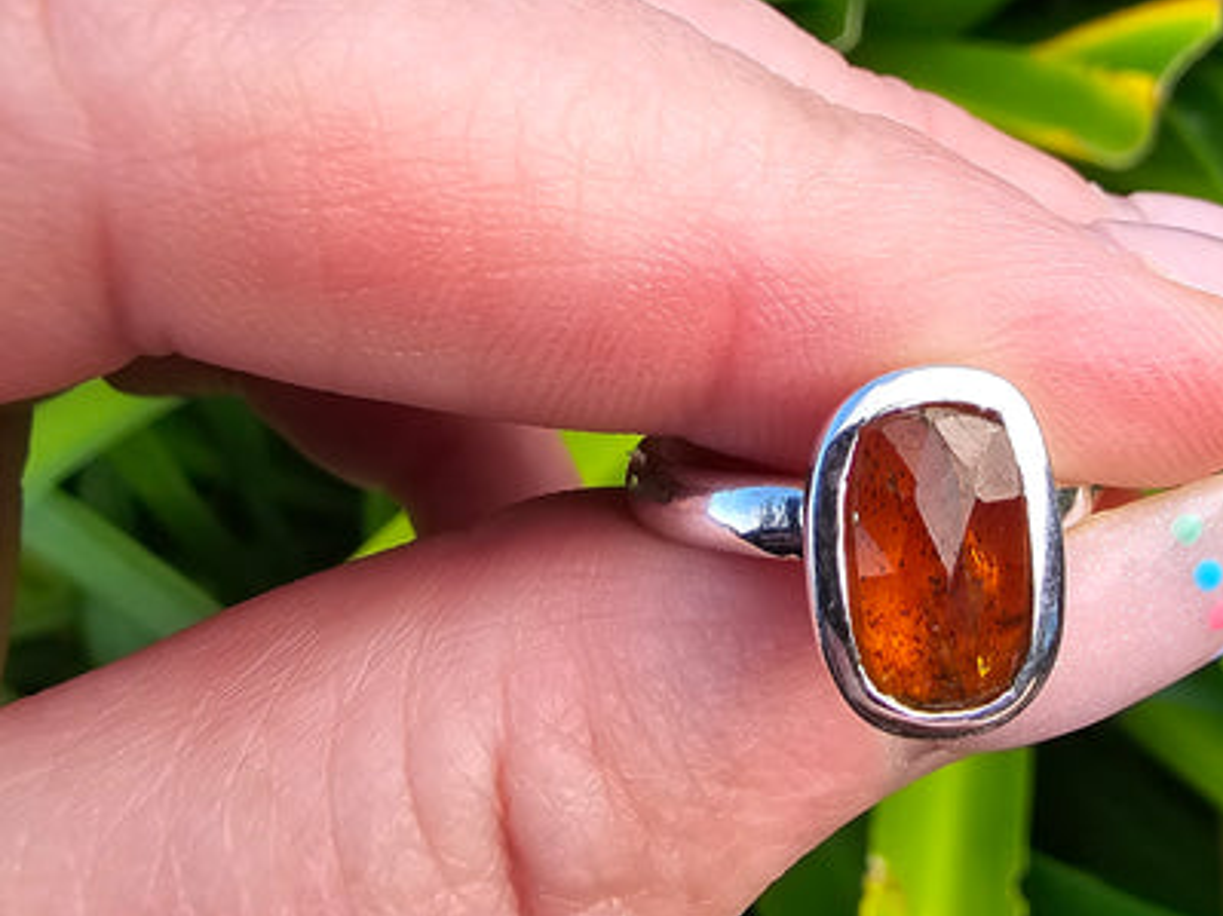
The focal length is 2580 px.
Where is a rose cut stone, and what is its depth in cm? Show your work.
Location: (939, 559)
Edges: (930, 405), (948, 709)
Size in the image = √((948 - 930)² + (709 - 405)²) = 305 px
Actual size ≈ 1.3 cm
Depth = focal length × actual size / size in the image = 2580 × 1.3 / 305 = 11.0 cm
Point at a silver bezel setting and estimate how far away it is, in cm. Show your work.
Location: (835, 543)
Edges: (930, 366), (930, 736)
Size in the image = 736 - 366 = 370 px
Actual size ≈ 1.5 cm
Depth = focal length × actual size / size in the image = 2580 × 1.5 / 370 = 10.5 cm
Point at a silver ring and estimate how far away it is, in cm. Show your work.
Location: (899, 543)
Edges: (648, 439), (1059, 617)
Size in the image = √((1059 - 648)² + (617 - 439)²) = 448 px
Actual size ≈ 1.9 cm
Depth = focal length × actual size / size in the image = 2580 × 1.9 / 448 = 10.9 cm
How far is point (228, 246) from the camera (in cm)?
11.5
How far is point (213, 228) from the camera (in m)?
0.114
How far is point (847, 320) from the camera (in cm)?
11.9
